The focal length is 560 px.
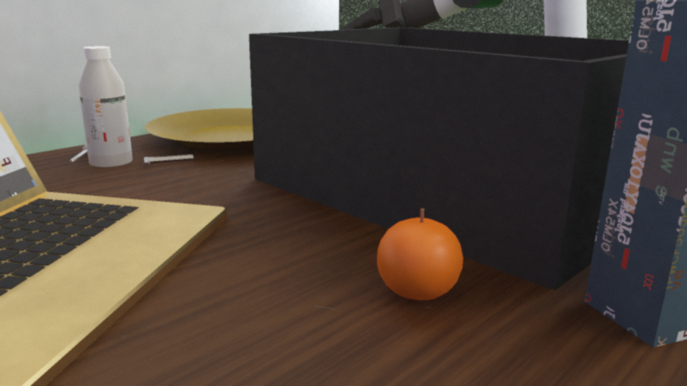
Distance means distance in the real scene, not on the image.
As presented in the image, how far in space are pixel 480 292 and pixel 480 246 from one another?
0.177 ft

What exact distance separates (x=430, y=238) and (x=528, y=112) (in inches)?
4.70

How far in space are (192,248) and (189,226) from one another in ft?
0.109

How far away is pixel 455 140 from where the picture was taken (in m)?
0.463

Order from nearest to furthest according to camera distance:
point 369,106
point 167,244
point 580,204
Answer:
point 580,204
point 167,244
point 369,106

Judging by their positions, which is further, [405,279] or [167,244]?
[167,244]

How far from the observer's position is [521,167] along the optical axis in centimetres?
42.6

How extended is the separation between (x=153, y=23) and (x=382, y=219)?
609 mm

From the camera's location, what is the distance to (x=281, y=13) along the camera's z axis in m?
1.121

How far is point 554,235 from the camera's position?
419 mm

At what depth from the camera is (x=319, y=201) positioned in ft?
1.985

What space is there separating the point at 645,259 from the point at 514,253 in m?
0.106

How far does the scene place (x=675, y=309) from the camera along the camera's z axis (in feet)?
1.163

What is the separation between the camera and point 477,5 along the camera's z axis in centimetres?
87.3

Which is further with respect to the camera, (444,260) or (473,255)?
(473,255)

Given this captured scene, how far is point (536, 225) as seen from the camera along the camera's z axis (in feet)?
1.405

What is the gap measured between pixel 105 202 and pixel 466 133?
0.360 metres

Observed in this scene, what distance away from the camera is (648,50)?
340mm

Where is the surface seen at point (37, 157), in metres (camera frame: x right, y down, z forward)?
(-0.413, -0.048, 0.764)

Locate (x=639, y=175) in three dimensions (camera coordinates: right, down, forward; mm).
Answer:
(186, -11, 355)

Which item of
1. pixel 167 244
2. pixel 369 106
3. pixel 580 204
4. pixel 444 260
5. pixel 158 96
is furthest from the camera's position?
pixel 158 96

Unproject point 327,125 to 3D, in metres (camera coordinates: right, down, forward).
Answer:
(-0.016, -0.068, 0.569)
